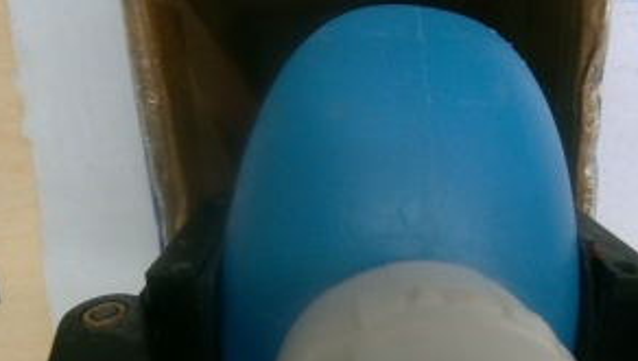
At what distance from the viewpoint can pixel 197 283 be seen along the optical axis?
72 mm

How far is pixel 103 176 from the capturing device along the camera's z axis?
278 millimetres

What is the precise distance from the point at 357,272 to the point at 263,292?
15mm

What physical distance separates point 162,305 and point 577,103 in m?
0.10

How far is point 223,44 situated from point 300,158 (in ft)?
0.38

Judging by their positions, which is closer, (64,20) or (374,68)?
(374,68)

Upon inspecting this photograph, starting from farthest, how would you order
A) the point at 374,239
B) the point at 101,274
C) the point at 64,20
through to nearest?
the point at 101,274, the point at 64,20, the point at 374,239

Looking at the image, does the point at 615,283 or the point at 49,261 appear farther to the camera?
the point at 49,261

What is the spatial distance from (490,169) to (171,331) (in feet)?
0.18

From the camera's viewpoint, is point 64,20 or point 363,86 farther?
point 64,20

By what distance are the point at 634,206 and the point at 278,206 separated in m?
0.28

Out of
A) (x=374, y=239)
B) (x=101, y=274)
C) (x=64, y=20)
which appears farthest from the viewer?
(x=101, y=274)

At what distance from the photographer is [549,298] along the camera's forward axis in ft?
0.23

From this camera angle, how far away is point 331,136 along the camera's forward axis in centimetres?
7.1

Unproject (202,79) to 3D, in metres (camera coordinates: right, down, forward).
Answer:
(-0.033, -0.028, 0.136)

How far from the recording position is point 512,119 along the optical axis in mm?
73

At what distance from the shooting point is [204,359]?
0.242ft

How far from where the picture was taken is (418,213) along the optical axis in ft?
0.22

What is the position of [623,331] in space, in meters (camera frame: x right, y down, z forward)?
(0.048, 0.024, 0.072)

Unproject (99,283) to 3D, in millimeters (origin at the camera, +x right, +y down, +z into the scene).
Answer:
(-134, 63, 291)

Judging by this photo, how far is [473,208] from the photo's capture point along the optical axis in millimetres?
68

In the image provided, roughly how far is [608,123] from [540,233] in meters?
0.24

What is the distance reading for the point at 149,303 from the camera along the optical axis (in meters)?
0.07
